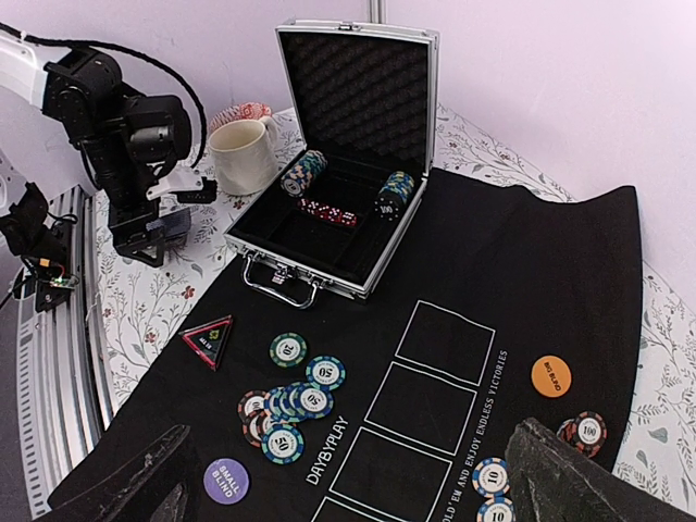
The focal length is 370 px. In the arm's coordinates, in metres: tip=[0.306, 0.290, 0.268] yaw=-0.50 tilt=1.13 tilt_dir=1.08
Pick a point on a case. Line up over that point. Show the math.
Case: at (363, 78)
Where the gripper would land: (368, 496)
Gap right in the picture ≈ 0.020 m
Gap up in the picture ≈ 0.423 m
Picture right, in the arm's axes = (cos(yaw), sin(yaw)) = (cos(-0.50), sin(-0.50)) = (0.878, -0.479)
Picture up, in the arm's axes = (-sin(yaw), cos(yaw)) = (0.479, 0.878)
Move = gap right × picture right + gap up × picture up = 0.020 × (0.878, -0.479) + 0.423 × (0.479, 0.878) = (0.220, 0.362) m
Goal = tip + move = (0.306, 0.290) + (0.220, 0.362) = (0.526, 0.652) m
Distance to move = √(0.220² + 0.362²) = 0.424 m
Already lined up (within 0.02 m)? 0.424 ≥ 0.02, so no
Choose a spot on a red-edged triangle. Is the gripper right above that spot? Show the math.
Red-edged triangle: at (207, 339)
Where the gripper would land: (368, 496)
Gap right in the picture ≈ -0.177 m
Gap up in the picture ≈ 0.167 m
Picture right, in the arm's axes = (cos(yaw), sin(yaw)) = (cos(-0.50), sin(-0.50)) = (0.878, -0.479)
Picture up, in the arm's axes = (-sin(yaw), cos(yaw)) = (0.479, 0.878)
Move = gap right × picture right + gap up × picture up = -0.177 × (0.878, -0.479) + 0.167 × (0.479, 0.878) = (-0.075, 0.231) m
Goal = tip + move = (0.306, 0.290) + (-0.075, 0.231) = (0.231, 0.521) m
Distance to move = √((-0.075)² + 0.231²) = 0.243 m
Lined up (within 0.02 m)? 0.243 ≥ 0.02, so no
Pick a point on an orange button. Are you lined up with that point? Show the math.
Orange button: at (551, 377)
Where the gripper would land: (368, 496)
Gap right in the picture ≈ 0.203 m
Gap up in the picture ≈ 0.098 m
Picture right, in the arm's axes = (cos(yaw), sin(yaw)) = (cos(-0.50), sin(-0.50)) = (0.878, -0.479)
Picture up, in the arm's axes = (-sin(yaw), cos(yaw)) = (0.479, 0.878)
Move = gap right × picture right + gap up × picture up = 0.203 × (0.878, -0.479) + 0.098 × (0.479, 0.878) = (0.225, -0.011) m
Goal = tip + move = (0.306, 0.290) + (0.225, -0.011) = (0.531, 0.279) m
Distance to move = √(0.225² + (-0.011)²) = 0.225 m
Lined up (within 0.02 m)? 0.225 ≥ 0.02, so no
